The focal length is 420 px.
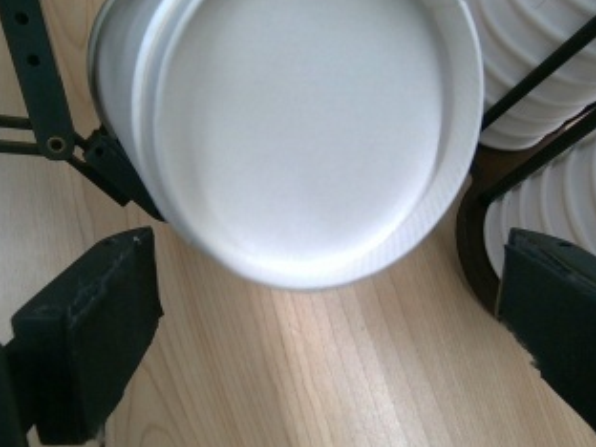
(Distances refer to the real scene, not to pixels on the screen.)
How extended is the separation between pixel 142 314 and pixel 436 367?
17.2 centimetres

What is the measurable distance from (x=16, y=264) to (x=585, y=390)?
0.731 ft

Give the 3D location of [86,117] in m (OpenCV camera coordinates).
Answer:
(-0.116, -0.058, 0.225)

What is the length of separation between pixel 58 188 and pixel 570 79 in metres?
0.251

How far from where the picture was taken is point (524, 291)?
86mm

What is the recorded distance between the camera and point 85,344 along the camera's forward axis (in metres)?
0.063

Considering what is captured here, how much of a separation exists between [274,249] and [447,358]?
0.163m

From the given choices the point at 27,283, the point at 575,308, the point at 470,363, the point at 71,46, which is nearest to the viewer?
the point at 575,308

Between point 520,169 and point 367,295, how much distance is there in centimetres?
9.7

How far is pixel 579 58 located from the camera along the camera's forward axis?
0.176m

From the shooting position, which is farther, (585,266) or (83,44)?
(83,44)

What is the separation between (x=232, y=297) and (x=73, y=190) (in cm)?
9.9

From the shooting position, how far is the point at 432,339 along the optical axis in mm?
217

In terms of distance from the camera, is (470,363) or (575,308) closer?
(575,308)

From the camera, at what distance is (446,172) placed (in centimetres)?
9.0

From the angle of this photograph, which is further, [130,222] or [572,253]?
[130,222]

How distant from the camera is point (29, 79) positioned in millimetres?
113

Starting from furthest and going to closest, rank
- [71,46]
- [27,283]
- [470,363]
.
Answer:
[71,46]
[470,363]
[27,283]

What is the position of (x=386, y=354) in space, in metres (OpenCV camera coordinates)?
(0.045, 0.066, 0.210)

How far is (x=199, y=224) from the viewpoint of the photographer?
82 mm

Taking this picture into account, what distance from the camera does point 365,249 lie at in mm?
93

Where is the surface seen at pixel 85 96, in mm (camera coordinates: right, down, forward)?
(-119, -71, 229)

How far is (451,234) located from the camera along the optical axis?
23.8cm
